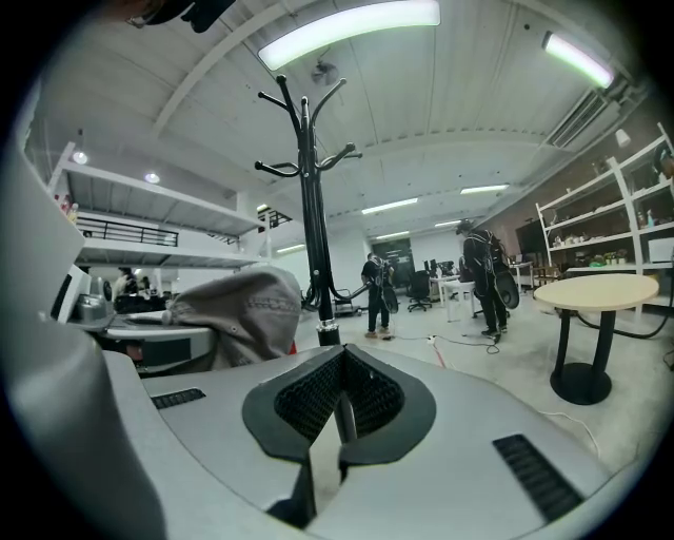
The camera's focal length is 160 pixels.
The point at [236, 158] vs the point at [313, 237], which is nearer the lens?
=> point at [313, 237]
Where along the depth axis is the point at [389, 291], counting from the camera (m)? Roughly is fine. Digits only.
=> 2.7
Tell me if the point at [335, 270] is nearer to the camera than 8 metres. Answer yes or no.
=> yes
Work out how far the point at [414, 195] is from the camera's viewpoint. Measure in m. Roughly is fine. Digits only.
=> 3.5
